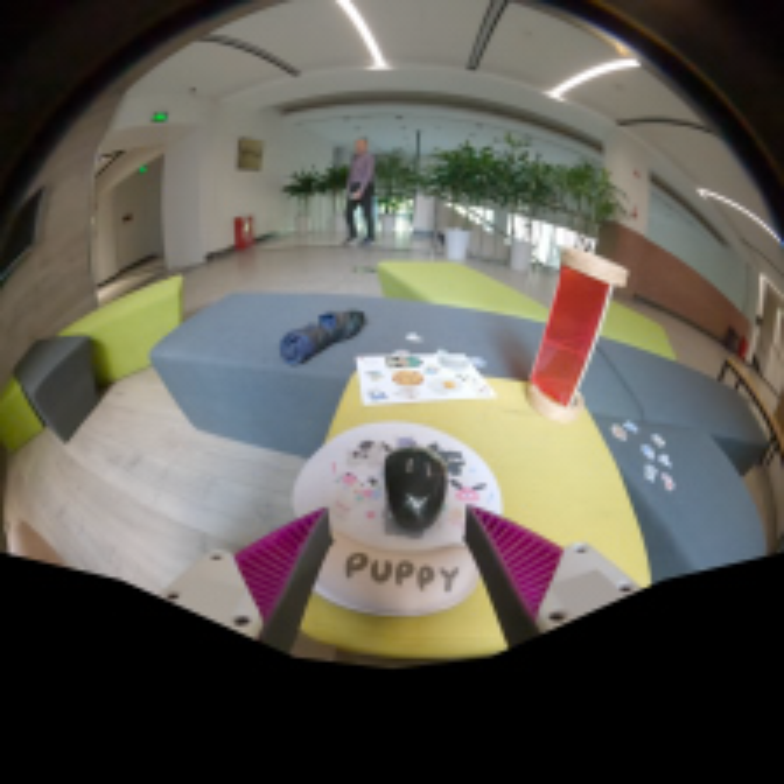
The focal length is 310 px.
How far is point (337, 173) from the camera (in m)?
4.979
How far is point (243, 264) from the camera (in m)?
3.411
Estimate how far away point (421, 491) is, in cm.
27.0
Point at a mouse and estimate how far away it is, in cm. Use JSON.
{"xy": [414, 477], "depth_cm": 27.9}
